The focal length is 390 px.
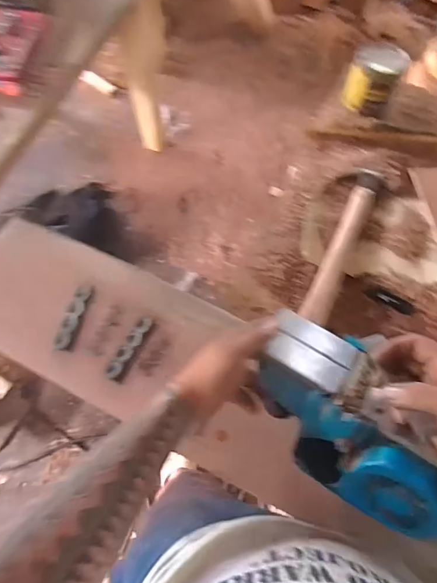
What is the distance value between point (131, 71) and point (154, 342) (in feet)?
4.619

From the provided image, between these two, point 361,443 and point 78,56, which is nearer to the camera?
point 361,443

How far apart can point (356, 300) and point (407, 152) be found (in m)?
0.398

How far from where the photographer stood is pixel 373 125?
88.3cm

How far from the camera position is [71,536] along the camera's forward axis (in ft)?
1.167

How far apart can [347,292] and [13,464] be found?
51.00 inches

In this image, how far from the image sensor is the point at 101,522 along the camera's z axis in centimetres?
37.0

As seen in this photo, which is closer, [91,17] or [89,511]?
[89,511]

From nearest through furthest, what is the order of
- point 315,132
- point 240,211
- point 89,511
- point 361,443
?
1. point 89,511
2. point 361,443
3. point 315,132
4. point 240,211

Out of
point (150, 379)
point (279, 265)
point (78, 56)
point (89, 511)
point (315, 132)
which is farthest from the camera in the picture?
point (78, 56)

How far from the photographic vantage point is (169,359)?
61.1 centimetres

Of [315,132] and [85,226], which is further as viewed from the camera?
[85,226]

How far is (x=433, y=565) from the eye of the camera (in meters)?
0.525

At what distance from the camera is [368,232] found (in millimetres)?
776

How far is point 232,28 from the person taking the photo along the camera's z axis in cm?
239.3

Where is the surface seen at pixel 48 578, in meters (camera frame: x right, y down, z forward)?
(-0.138, 0.232, 0.335)

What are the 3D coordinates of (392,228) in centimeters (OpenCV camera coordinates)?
(36.3, -13.2, 80.5)

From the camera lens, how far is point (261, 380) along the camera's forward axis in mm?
479

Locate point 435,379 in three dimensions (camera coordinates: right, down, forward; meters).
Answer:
(0.213, 0.086, 0.385)

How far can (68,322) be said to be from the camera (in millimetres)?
634

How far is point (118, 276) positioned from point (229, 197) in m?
1.239

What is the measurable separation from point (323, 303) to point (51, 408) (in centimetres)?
117.1

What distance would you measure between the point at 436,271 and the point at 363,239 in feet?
0.490
